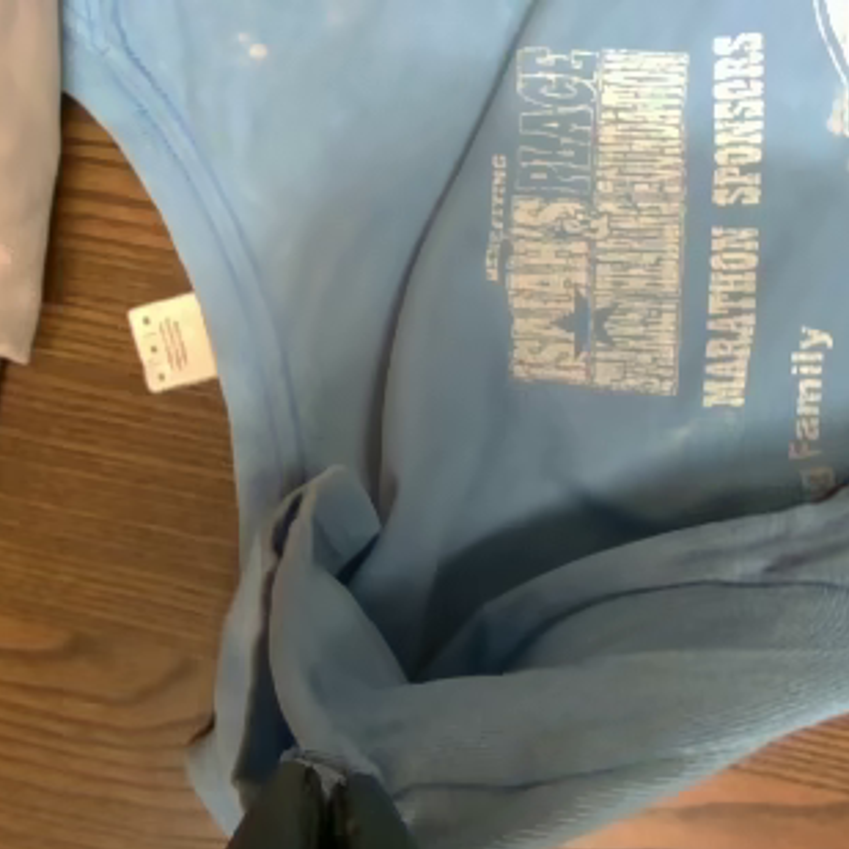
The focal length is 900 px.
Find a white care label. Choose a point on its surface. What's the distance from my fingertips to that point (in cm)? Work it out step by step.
Where the fingertips would meet: pixel (321, 811), depth ~ 9.5 cm
White care label: pixel (171, 339), depth ~ 27.4 cm
Ahead = object depth - fingertip depth = 27.4 - 9.5 = 17.9 cm
Right of the fingertips ~ -4.8 cm
Down from the fingertips ~ -8.2 cm
Straight-line distance = sqrt(ahead**2 + right**2 + down**2) = sqrt(17.9**2 + (-4.8)**2 + (-8.2)**2) = 20.3 cm
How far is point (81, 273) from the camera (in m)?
0.274
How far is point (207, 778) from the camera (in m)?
0.297
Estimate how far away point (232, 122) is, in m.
0.257
